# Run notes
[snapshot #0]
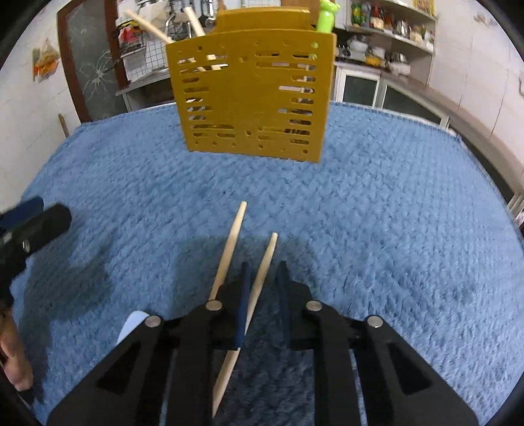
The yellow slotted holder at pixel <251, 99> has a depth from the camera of 16 centimeters.
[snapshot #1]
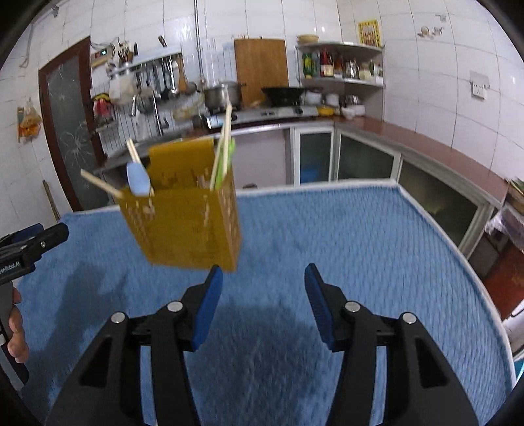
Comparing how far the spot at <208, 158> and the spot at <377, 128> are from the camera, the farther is the spot at <377, 128>.
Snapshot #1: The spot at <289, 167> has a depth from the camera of 129 centimeters.
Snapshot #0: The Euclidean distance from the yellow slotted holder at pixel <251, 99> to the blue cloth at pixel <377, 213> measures 15 centimeters.
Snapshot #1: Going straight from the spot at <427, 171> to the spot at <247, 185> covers 104 centimeters.
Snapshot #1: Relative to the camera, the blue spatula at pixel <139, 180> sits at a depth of 25 centimeters.
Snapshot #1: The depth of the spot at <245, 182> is 128 centimeters.
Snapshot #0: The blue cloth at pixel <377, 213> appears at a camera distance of 15 centimeters.
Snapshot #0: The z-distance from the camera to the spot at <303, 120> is 17 centimeters.
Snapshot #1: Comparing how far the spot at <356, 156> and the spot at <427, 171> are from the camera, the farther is the spot at <356, 156>.
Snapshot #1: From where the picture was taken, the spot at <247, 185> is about 130 centimeters away.
